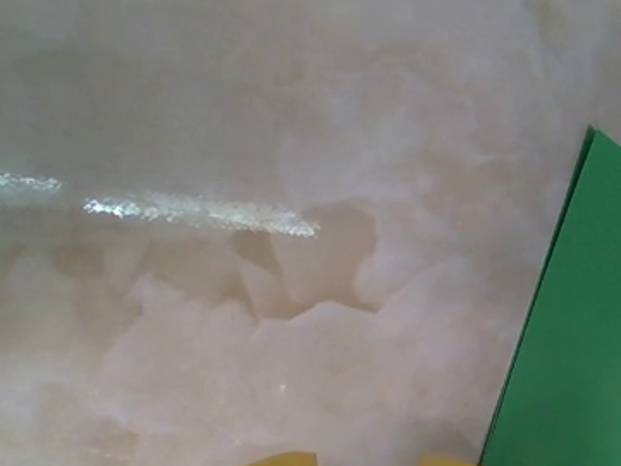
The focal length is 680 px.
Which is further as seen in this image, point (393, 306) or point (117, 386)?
point (393, 306)

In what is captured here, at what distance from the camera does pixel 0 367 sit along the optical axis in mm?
122

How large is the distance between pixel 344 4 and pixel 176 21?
0.135 feet

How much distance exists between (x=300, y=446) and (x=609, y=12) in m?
0.17

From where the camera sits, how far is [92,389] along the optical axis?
132 millimetres

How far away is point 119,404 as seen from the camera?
13.5cm

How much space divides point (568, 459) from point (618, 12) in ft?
0.51

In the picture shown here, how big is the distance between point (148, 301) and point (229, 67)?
0.162ft

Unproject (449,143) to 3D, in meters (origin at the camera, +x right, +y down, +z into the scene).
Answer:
(0.037, -0.024, 0.178)

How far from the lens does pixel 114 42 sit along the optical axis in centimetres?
12.5

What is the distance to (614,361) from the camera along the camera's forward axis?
0.24 metres

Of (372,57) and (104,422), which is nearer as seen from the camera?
(104,422)

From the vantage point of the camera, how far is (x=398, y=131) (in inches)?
6.56

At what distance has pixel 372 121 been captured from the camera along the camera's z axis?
162mm

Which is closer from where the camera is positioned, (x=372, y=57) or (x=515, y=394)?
(x=372, y=57)

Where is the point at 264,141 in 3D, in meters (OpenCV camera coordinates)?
(-0.010, -0.019, 0.145)

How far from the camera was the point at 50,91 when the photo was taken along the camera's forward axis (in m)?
0.12

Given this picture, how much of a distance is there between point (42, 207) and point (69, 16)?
33 millimetres

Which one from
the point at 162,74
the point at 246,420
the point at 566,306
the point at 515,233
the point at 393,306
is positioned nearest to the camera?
the point at 162,74

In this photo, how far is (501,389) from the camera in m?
0.20

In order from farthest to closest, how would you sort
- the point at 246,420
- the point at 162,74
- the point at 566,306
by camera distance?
the point at 566,306, the point at 246,420, the point at 162,74

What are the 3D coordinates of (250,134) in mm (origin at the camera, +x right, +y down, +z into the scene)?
(-12, -20, 143)

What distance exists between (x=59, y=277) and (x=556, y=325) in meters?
0.16
